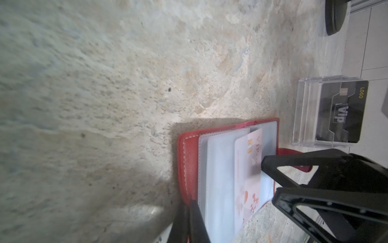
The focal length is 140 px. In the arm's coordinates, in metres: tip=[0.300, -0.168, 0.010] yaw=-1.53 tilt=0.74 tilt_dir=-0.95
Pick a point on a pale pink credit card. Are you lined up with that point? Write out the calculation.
Pale pink credit card: at (247, 168)
Spot straight below the gripper: (184, 205)
Gap right in the image ~ 0.073 m
Gap up in the image ~ 0.010 m
Image right, in the arm's axes = (cos(yaw), sin(yaw)) = (cos(-1.53), sin(-1.53)) = (0.041, -0.999)
Image up, in the arm's axes = (-sin(yaw), cos(yaw)) = (0.999, 0.041)
Move = gap right * image right + gap up * image up = 0.073 * (0.041, -0.999) + 0.010 * (0.999, 0.041) = (0.013, -0.073) m
New position = tip + move = (0.300, -0.168) + (0.013, -0.073) = (0.313, -0.241) m
Distance to move = sqrt(0.013**2 + (-0.073)**2) = 0.074 m
Lined up (within 0.02 m)? 0.074 >= 0.02, so no
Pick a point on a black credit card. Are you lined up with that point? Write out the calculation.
Black credit card: at (339, 111)
Spot straight below the gripper: (184, 205)
Gap right in the image ~ 0.276 m
Gap up in the image ~ 0.065 m
Image right, in the arm's axes = (cos(yaw), sin(yaw)) = (cos(-1.53), sin(-1.53)) = (0.041, -0.999)
Image up, in the arm's axes = (-sin(yaw), cos(yaw)) = (0.999, 0.041)
Move = gap right * image right + gap up * image up = 0.276 * (0.041, -0.999) + 0.065 * (0.999, 0.041) = (0.076, -0.273) m
New position = tip + move = (0.300, -0.168) + (0.076, -0.273) = (0.376, -0.441) m
Distance to move = sqrt(0.076**2 + (-0.273)**2) = 0.283 m
Lined up (within 0.02 m)? 0.283 >= 0.02, so no
